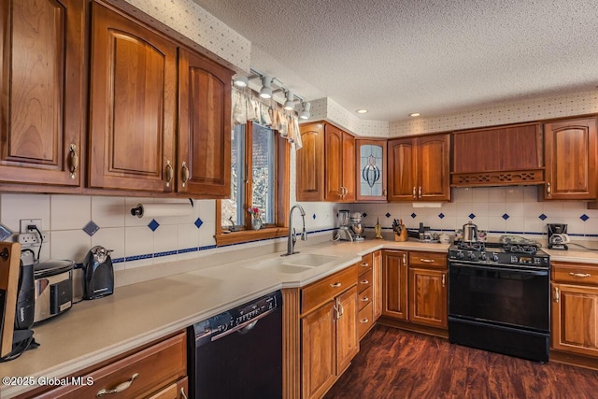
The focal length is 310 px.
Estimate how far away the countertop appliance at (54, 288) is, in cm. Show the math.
Opposite edges: (49, 260), (49, 318)
True size: about 21.0 cm
Size in pixels = 318 - 260 = 58 px
Distance from the camera = focal length * true size / size in pixels = 310 * 21.0 / 58 = 112.2 cm
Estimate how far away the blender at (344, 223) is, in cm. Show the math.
Opposite edges: (346, 209), (344, 239)
True size: about 35.3 cm
Size in pixels = sqrt((346 - 344)^2 + (239 - 209)^2) = 30 px
Distance from the camera = focal length * true size / size in pixels = 310 * 35.3 / 30 = 364.8 cm
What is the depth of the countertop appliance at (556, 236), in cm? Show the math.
Opposite edges: (558, 223), (558, 249)
True size: about 25.1 cm
Size in pixels = 249 - 223 = 26 px
Distance from the camera = focal length * true size / size in pixels = 310 * 25.1 / 26 = 299.3 cm
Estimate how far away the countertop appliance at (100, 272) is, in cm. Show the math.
Opposite edges: (97, 245), (98, 298)
True size: about 23.8 cm
Size in pixels = sqrt((98 - 97)^2 + (298 - 245)^2) = 53 px
Distance from the camera = focal length * true size / size in pixels = 310 * 23.8 / 53 = 139.2 cm
